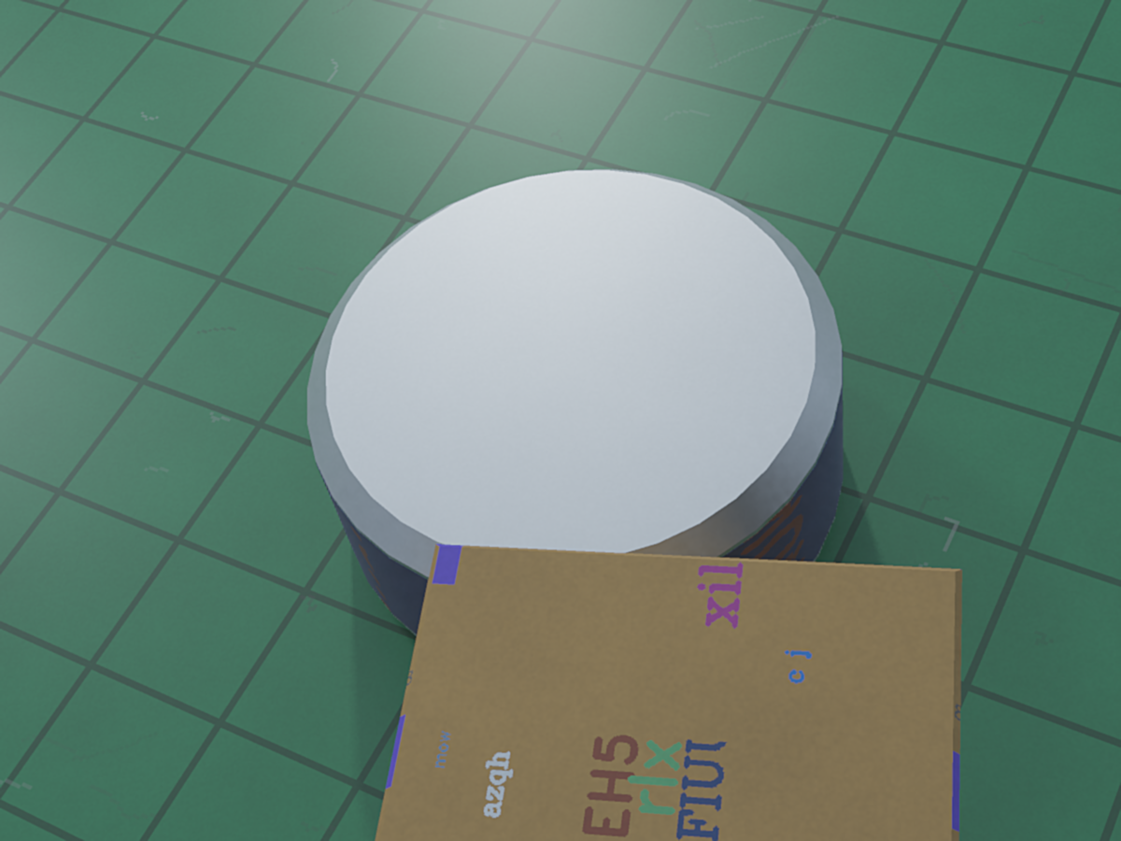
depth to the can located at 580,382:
11.0 inches
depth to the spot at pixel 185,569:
12.2 inches
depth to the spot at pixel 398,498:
10.7 inches
